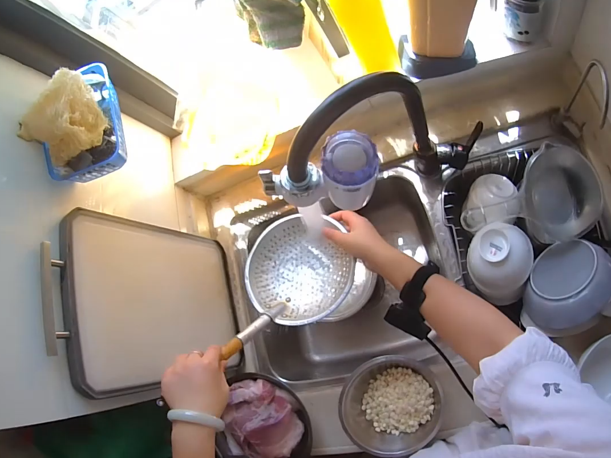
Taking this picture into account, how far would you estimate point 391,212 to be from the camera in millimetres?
783

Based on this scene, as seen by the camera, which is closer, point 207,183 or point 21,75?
point 21,75

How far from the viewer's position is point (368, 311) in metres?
0.862

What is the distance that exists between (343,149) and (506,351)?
0.272m

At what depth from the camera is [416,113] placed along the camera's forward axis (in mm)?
421

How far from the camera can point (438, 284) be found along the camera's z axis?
1.371 ft

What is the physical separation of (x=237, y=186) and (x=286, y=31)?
1.254ft

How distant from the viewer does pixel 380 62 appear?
51.7 cm

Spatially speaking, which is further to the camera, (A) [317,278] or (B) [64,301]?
(A) [317,278]

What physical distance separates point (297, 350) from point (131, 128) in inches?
23.99

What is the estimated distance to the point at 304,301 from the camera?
1.835 ft

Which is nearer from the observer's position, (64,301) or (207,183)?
(64,301)

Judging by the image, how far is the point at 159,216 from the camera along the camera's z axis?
651mm

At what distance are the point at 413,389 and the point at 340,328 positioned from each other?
0.353 m

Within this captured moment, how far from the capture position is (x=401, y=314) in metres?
0.474

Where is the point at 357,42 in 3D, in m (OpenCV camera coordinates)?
(0.084, -0.280, 0.470)

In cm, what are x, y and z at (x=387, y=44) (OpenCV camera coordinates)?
(13.5, -28.9, 48.5)

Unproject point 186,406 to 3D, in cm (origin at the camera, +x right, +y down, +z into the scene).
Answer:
(-13.2, 20.3, 34.6)

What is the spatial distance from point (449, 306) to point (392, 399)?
22.2 cm

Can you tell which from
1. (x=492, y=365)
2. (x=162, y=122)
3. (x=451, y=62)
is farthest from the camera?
(x=162, y=122)

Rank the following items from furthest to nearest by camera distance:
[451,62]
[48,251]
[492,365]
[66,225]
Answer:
[451,62]
[66,225]
[48,251]
[492,365]

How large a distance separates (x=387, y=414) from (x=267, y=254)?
34.9 cm

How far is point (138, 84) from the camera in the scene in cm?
61.0
